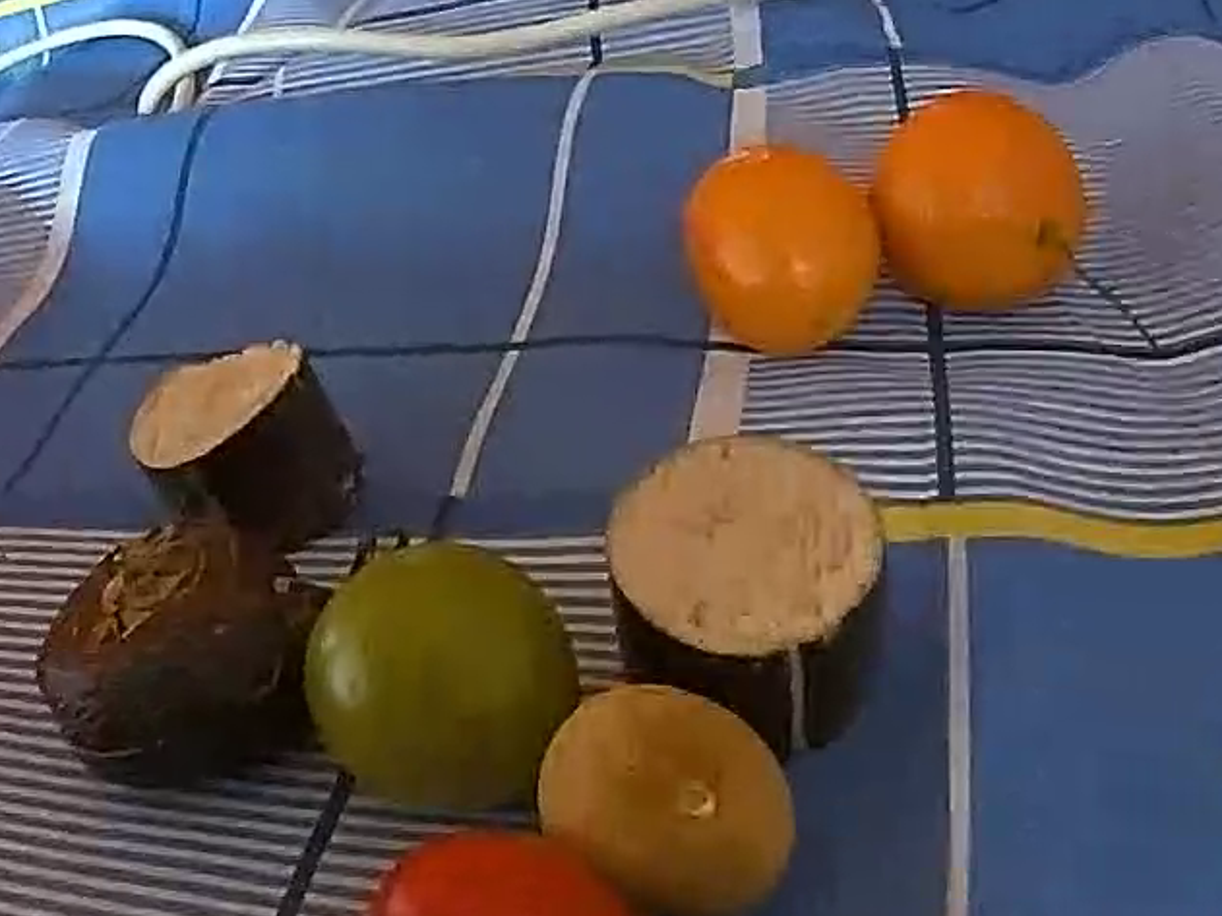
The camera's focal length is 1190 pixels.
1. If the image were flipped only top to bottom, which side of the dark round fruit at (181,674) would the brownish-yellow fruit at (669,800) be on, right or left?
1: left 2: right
2
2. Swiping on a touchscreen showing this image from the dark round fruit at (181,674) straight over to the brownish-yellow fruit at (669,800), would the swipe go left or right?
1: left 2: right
2
